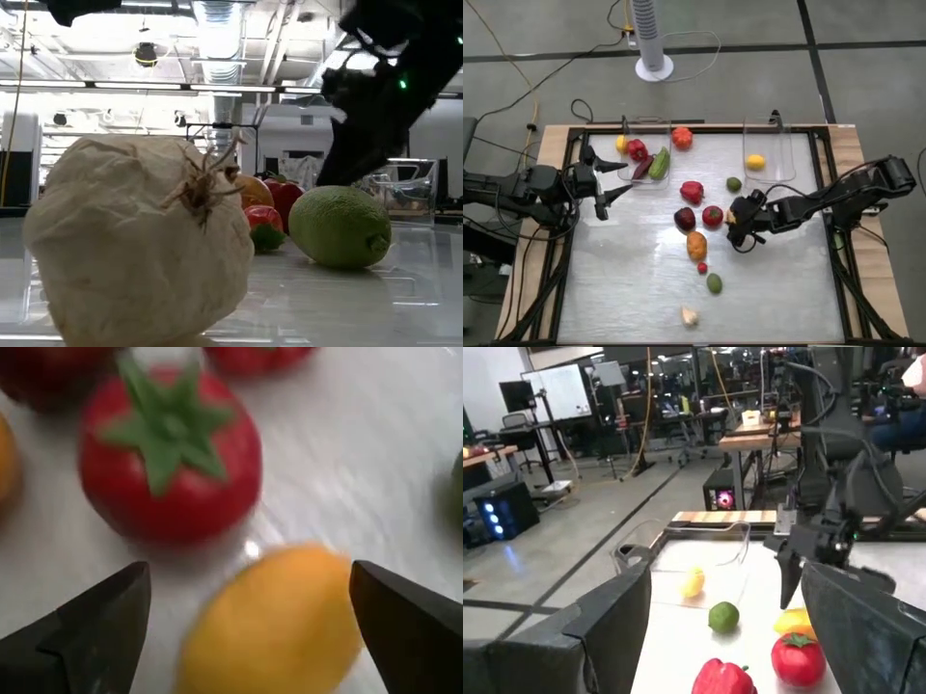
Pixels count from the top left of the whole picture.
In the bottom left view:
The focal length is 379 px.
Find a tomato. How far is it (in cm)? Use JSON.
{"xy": [169, 455], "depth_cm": 11.2}
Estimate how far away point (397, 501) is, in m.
0.171
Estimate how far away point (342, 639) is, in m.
0.109
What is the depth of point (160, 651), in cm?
14.9
